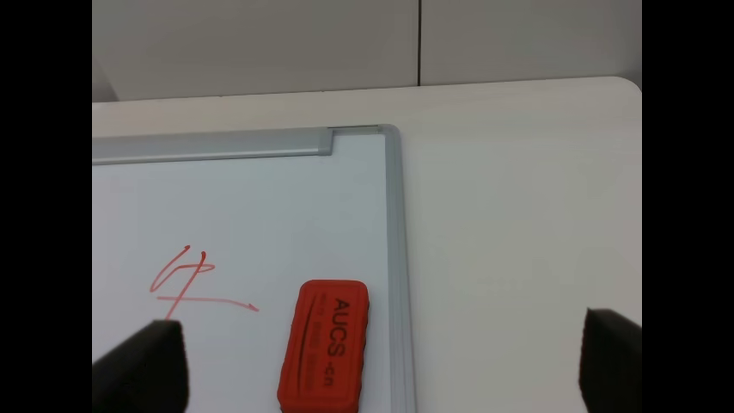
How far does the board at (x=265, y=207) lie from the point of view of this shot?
52.0 centimeters
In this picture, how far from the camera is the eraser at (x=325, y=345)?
38.6 centimeters
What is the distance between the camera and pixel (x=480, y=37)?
60.7 centimeters
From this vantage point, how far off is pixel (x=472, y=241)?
47.8 centimeters
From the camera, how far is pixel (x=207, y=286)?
46.0 centimeters
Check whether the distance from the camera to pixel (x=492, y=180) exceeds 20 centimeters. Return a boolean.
true
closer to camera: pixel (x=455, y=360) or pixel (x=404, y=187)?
pixel (x=455, y=360)
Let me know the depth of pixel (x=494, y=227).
48.8 centimeters
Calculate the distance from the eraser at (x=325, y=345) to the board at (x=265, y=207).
18.3 centimeters
